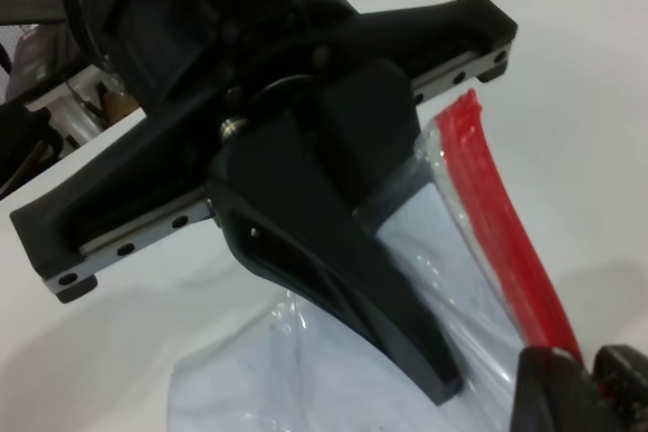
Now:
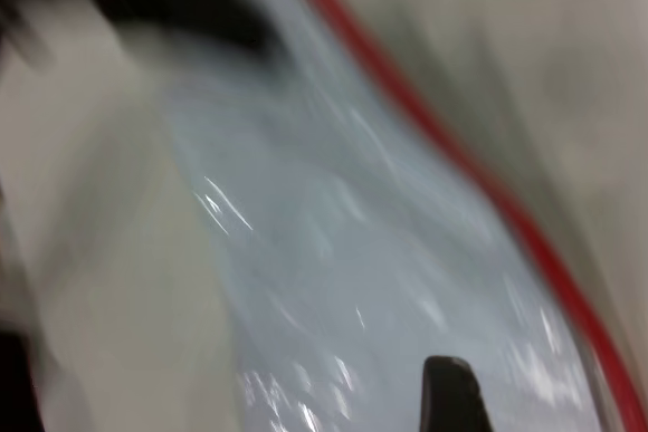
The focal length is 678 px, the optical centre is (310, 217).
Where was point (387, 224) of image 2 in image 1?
out of view
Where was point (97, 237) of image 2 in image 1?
[16, 405]
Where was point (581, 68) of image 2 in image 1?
out of view
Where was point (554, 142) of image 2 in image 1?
out of view
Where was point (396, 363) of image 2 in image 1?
out of view
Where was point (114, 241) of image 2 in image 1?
[37, 421]
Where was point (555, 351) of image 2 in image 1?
out of view
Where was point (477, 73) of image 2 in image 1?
out of view
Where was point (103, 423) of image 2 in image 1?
out of view
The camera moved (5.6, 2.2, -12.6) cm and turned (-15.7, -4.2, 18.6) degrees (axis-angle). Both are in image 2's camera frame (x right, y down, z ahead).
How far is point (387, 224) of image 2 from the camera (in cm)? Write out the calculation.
Match in image 1: out of view, so can't triangulate
Depth ≈ 32.6 cm
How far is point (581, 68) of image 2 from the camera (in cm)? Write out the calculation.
Match in image 1: out of view, so can't triangulate
Depth ≈ 27.3 cm
